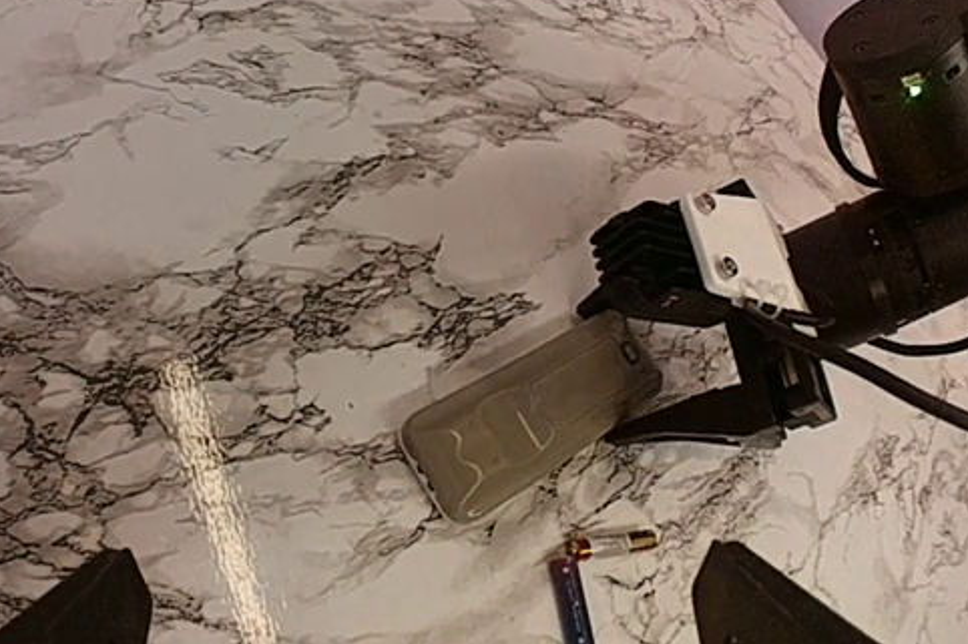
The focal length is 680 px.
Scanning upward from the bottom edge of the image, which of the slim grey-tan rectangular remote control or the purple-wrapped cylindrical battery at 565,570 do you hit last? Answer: the slim grey-tan rectangular remote control
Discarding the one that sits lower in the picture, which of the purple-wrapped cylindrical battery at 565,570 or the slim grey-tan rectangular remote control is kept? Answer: the slim grey-tan rectangular remote control
